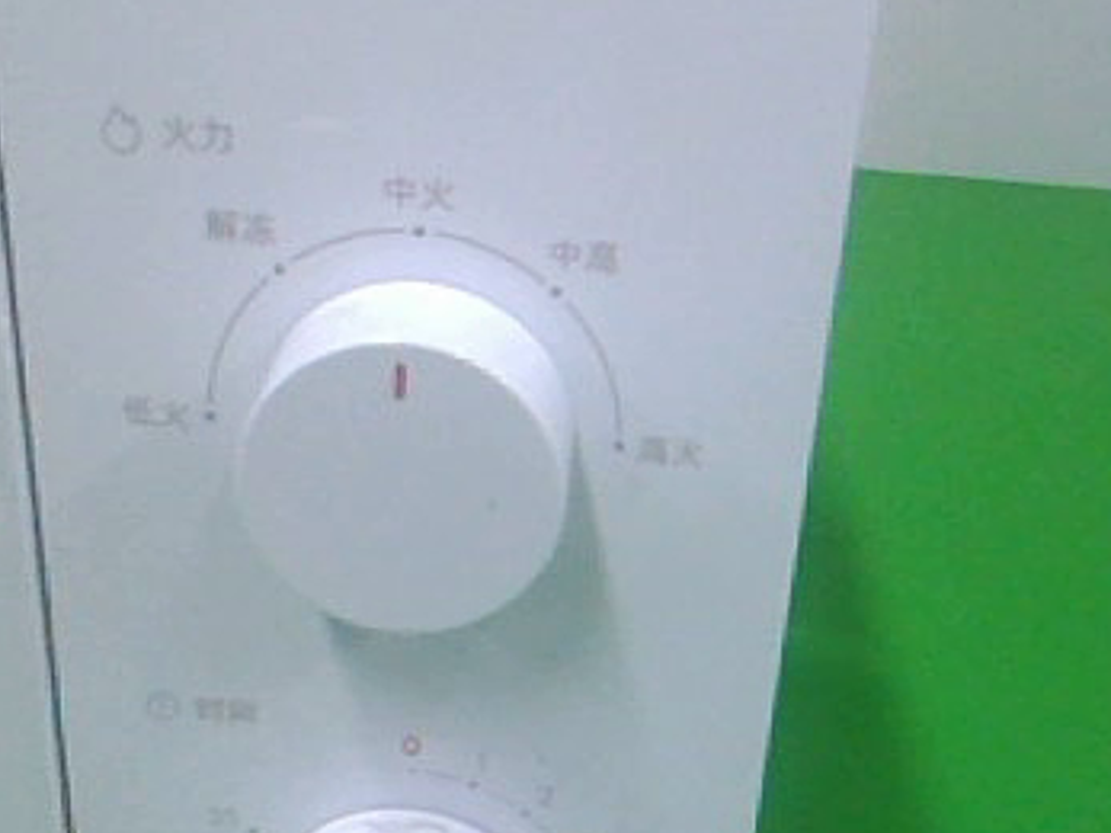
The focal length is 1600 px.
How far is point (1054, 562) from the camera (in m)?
0.55
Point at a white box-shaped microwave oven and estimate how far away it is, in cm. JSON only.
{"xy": [356, 241], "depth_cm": 17.7}
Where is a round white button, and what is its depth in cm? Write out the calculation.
Position in the image: (405, 456)
Opposite edges: (374, 625), (441, 285)
Size in pixels = √((441 − 374)² + (625 − 285)²) = 347 px
Actual size ≈ 3.9 cm
Depth = focal length × actual size ÷ size in pixels = 1600 × 3.9 ÷ 347 = 18.0 cm
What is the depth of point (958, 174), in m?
0.89
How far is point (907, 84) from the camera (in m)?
0.86
